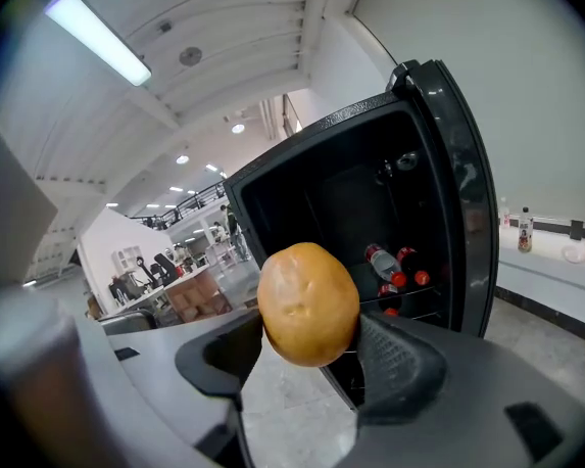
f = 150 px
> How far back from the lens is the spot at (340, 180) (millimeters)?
504mm
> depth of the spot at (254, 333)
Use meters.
0.083m
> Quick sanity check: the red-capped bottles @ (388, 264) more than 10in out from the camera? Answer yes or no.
yes
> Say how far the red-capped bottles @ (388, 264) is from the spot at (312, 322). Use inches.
15.8in
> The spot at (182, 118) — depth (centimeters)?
177.1cm
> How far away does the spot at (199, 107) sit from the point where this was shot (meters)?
1.770m
